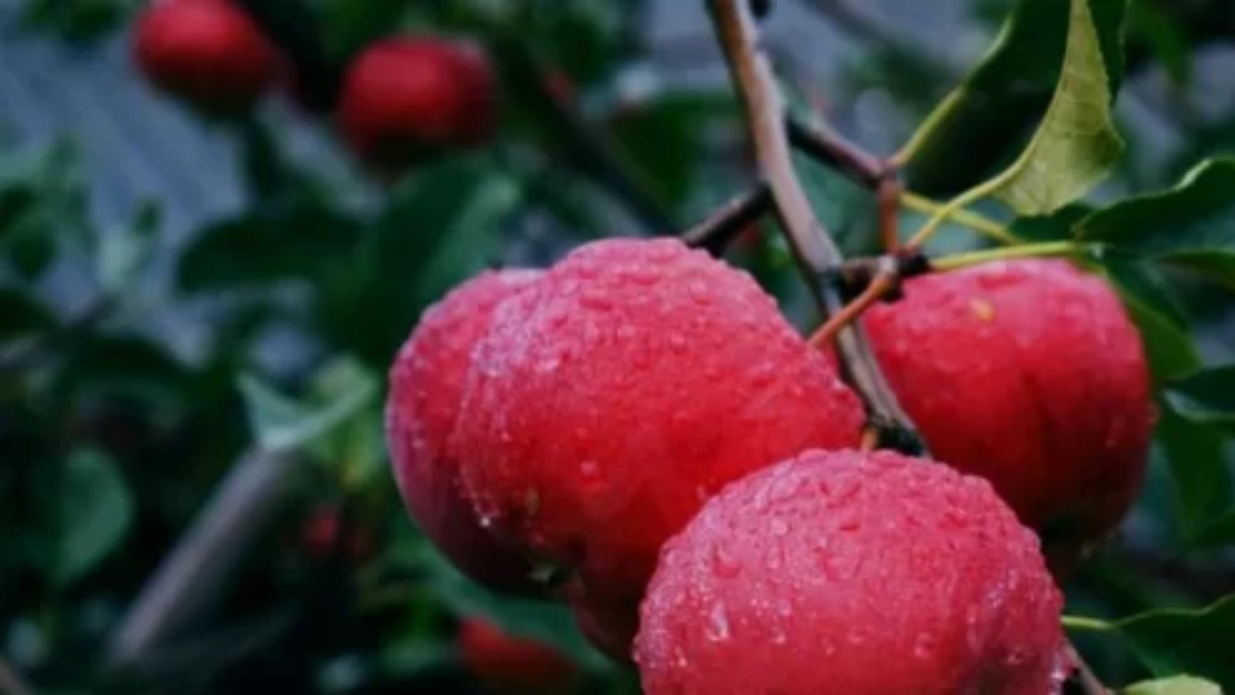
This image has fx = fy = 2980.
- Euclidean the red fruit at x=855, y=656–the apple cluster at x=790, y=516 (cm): 2.6
